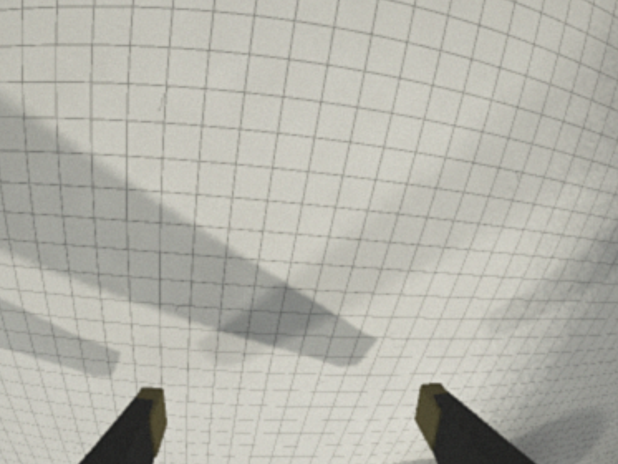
Q: Am I right that point (x=320, y=435) is closer to the camera than point (x=441, y=282), or not?
A: No
Q: Am I right that point (x=111, y=307) is closer to the camera than point (x=300, y=390), or not?
A: Yes
Q: Distance between point (x=9, y=416) and point (x=400, y=315) please
[centimetres] No need to be exact. Write numbers in words.
A: Fifteen centimetres
Q: How far off is point (x=400, y=315) from whoever took this picture, in centimetres? No need to be exact. Write numbers in words.
A: Thirteen centimetres
Q: Estimate the camera's range to point (x=468, y=277). [centimetres] No need to be exact. Write numbers in words.
A: Thirteen centimetres
